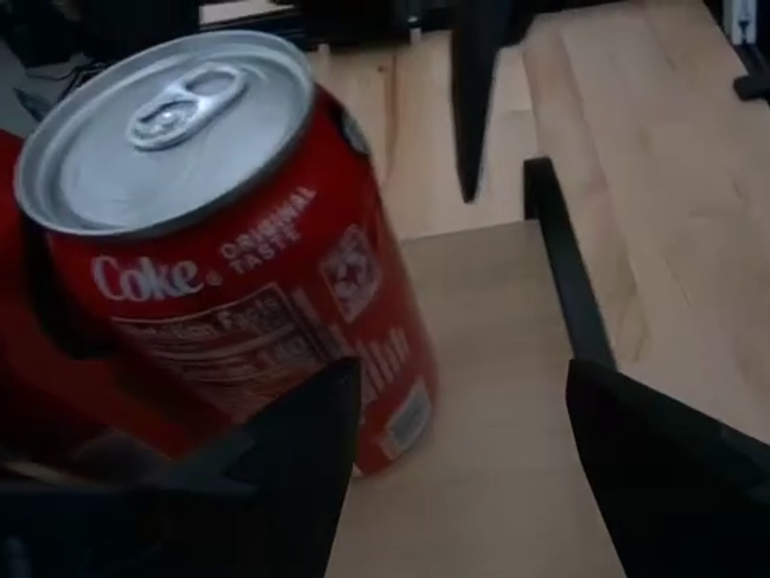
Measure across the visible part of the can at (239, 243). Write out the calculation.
True span ≈ 13.6 cm
Edges: (109, 69), (397, 454)
Span in the image = sqrt((397 - 109)^2 + (454 - 69)^2) = 481 px
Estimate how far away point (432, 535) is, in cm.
16.3
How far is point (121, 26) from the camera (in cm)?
15.8
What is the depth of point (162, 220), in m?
0.10
